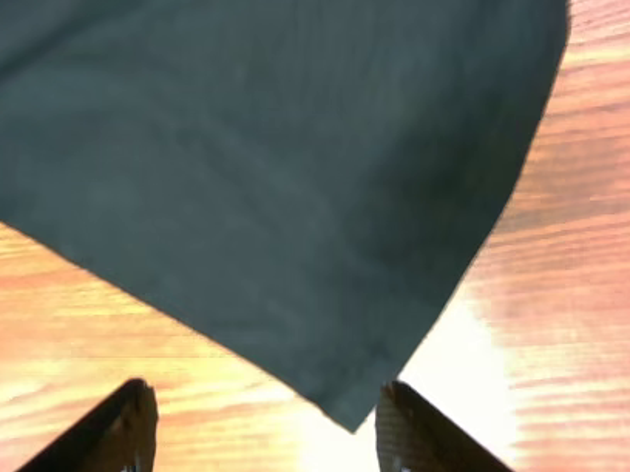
What is the true 3D distance from the spot at pixel (179, 34) to the spot at pixel (368, 168), in millimeters?
~123 millimeters
In this image, is the spot at pixel (366, 443) over 200 millimeters away from the camera? Answer yes or no.
yes
What's the distance from my viewpoint to the spot at pixel (368, 168), in millimeters?
~261 millimeters
depth from camera for the spot at pixel (522, 88)
(in millimeters)
~233 millimeters
Depth reading at the spot at pixel (220, 272), in millimeters?
~303 millimeters
